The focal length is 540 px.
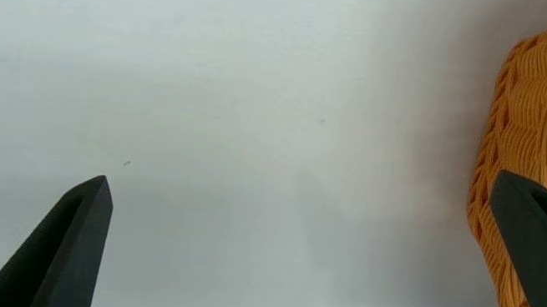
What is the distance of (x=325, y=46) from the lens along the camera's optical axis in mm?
291

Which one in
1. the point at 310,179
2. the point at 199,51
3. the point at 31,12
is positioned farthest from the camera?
the point at 310,179

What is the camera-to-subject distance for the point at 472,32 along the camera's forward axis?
315 millimetres

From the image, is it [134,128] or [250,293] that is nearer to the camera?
[134,128]

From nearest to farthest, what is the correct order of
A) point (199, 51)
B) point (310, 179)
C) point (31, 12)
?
point (31, 12) < point (199, 51) < point (310, 179)

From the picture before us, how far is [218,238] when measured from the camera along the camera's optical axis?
0.296m

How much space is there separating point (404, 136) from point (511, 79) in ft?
0.215

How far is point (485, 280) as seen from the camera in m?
0.357

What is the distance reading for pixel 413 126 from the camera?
317 millimetres

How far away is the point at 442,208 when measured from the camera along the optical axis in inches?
13.15

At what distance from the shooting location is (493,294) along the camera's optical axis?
1.185ft

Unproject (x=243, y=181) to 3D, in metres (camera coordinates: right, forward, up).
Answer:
(-0.016, 0.293, -0.016)

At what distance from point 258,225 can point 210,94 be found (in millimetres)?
77

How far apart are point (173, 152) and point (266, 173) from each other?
5.2 cm

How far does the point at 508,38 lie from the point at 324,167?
0.433ft

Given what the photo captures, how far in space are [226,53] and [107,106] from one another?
64 mm

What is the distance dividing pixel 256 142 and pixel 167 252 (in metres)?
0.077

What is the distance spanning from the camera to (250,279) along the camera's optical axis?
0.306 metres

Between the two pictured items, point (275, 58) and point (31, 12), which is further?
point (275, 58)

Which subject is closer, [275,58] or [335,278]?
[275,58]

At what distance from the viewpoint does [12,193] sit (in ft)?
0.853

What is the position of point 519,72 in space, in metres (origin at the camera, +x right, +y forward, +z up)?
(0.134, 0.301, 0.043)

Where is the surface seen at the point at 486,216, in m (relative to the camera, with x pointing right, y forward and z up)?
(0.121, 0.304, -0.036)
